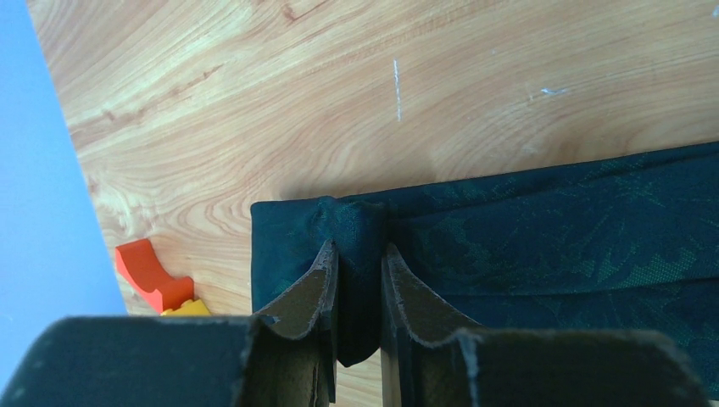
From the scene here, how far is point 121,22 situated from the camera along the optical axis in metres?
0.253

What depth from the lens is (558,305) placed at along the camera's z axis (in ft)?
0.387

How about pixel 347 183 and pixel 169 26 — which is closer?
pixel 347 183

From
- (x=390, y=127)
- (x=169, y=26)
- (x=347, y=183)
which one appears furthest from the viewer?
(x=169, y=26)

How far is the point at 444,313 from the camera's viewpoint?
3.15 inches

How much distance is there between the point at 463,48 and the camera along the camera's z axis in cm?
12.4

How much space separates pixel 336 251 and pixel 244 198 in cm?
11.3

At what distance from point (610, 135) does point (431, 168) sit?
0.193 ft

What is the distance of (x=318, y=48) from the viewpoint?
0.525ft

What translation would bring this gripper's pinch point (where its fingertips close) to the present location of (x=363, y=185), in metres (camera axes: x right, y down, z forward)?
(0.000, -0.027, 0.015)

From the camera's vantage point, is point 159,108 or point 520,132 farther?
point 159,108

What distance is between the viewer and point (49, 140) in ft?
1.315

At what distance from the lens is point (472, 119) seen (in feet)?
0.421

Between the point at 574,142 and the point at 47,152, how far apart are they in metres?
0.508

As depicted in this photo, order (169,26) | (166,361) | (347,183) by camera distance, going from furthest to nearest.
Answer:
1. (169,26)
2. (347,183)
3. (166,361)

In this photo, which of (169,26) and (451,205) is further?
(169,26)

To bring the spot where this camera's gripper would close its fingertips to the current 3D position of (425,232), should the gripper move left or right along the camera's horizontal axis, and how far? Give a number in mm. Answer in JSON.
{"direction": "right", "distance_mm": 23}

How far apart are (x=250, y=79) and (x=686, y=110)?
178 millimetres

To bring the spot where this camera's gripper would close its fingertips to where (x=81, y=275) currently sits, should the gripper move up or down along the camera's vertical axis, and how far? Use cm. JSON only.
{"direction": "down", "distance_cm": 6.4}

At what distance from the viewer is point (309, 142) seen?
0.582 feet

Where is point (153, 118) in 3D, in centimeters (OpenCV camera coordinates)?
(-15.2, -6.3, 26.1)

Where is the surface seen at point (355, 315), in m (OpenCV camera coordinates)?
(-0.003, 0.035, 0.118)

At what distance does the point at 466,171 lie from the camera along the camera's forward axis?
0.441ft

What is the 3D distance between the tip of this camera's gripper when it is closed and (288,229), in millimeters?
38

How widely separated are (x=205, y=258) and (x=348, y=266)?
18.6 centimetres

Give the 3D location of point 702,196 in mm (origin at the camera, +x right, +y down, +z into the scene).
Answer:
(88, -3, 94)

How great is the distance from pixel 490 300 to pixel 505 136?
0.057m
